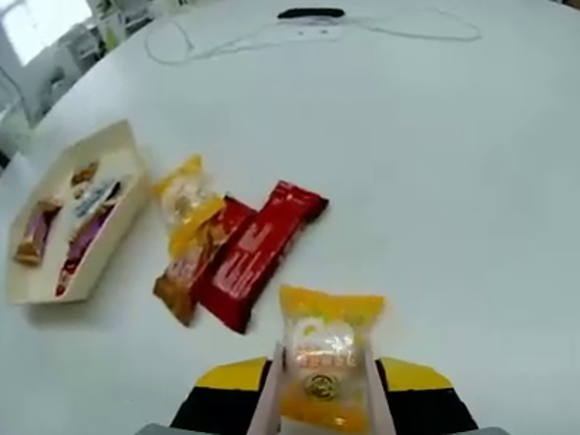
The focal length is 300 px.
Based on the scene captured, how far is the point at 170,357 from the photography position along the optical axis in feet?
0.51

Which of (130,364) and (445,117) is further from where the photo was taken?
(445,117)

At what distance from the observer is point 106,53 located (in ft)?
10.20

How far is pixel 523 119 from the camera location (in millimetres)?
199

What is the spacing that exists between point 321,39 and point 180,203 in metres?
0.30

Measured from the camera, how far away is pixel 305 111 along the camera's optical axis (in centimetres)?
25.5

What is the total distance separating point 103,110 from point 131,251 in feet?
1.09

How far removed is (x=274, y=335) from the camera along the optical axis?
5.91 inches

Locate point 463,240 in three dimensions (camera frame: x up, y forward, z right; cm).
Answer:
(-1.3, 15.4, 10.0)

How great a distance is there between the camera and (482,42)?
0.29m

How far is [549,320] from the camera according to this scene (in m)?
0.11

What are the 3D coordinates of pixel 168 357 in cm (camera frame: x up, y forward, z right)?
(-8.1, 15.4, -7.3)

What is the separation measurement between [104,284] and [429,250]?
0.743 feet

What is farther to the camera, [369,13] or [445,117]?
[369,13]

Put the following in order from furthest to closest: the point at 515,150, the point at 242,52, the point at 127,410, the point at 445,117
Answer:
1. the point at 242,52
2. the point at 445,117
3. the point at 515,150
4. the point at 127,410

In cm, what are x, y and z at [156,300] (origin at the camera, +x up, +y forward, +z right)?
(-5.3, 17.9, -8.8)

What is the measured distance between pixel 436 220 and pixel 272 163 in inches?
4.87

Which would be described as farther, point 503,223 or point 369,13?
point 369,13

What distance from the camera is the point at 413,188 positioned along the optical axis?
7.20 inches

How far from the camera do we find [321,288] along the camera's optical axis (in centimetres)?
16.0

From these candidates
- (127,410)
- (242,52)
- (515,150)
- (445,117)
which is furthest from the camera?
(242,52)

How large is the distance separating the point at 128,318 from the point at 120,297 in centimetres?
2.0

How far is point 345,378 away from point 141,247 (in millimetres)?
169
